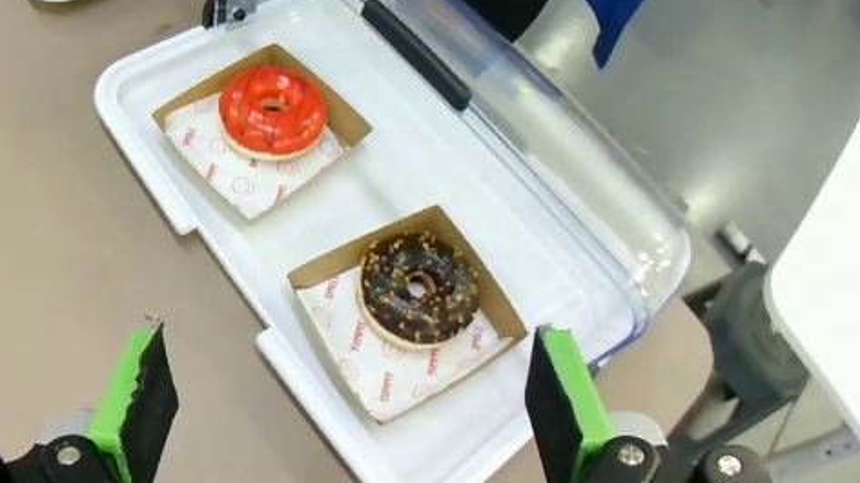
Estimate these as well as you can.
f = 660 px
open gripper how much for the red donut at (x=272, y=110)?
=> ~8.7 centimetres
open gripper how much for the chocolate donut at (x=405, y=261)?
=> ~9.1 centimetres
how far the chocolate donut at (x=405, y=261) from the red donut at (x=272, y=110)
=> ~17.1 centimetres
